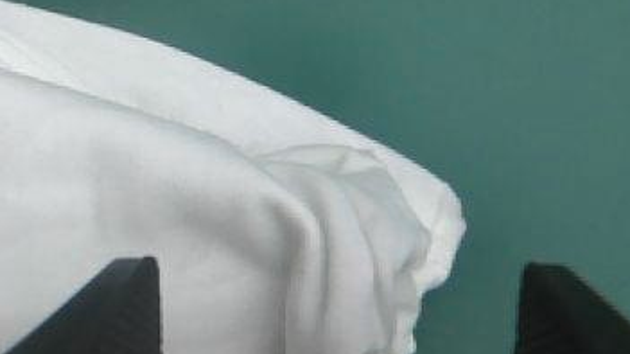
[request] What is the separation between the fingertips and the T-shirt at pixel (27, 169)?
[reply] 0.073m
